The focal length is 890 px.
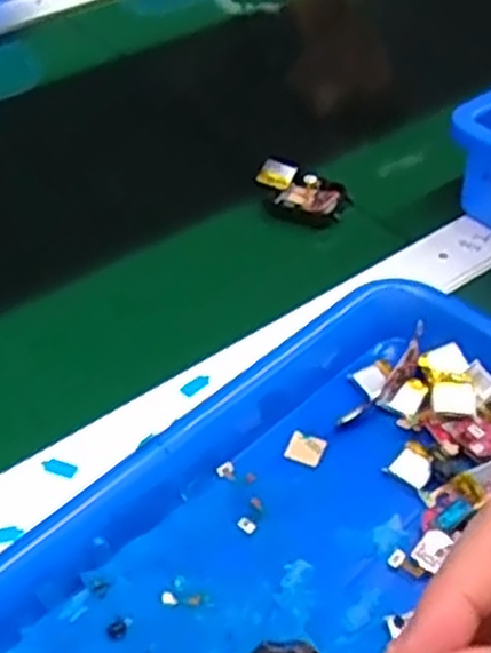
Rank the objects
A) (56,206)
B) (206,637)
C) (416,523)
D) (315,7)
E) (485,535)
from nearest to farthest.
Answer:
(485,535) < (206,637) < (416,523) < (315,7) < (56,206)

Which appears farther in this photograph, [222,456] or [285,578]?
[222,456]

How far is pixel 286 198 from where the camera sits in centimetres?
53.3

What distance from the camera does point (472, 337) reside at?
427 mm

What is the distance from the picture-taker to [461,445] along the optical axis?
15.24 inches

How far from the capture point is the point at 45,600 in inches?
13.20

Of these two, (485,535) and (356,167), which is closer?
(485,535)

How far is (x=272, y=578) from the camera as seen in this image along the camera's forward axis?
0.352 metres

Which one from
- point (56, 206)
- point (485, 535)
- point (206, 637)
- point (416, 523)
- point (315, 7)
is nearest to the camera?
point (485, 535)

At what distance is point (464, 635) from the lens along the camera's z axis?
0.205 metres

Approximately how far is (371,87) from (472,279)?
104.4 cm

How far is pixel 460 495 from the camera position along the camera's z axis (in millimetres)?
364

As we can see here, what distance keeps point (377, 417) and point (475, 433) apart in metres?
0.046

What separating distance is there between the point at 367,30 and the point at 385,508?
1.208m

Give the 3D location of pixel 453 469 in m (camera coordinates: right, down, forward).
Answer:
(0.089, 0.061, 0.380)

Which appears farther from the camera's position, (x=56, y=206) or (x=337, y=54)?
(x=56, y=206)

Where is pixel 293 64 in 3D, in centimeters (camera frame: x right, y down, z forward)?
(7.7, -41.9, 143.5)

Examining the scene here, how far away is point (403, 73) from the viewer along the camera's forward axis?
1.455 m

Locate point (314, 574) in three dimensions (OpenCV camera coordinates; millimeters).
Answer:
(28, 100, 355)

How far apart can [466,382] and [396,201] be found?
43.08 inches

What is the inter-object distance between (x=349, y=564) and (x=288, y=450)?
6.2 centimetres

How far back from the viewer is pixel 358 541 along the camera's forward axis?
1.199 feet

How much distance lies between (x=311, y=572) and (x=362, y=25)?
1230 mm
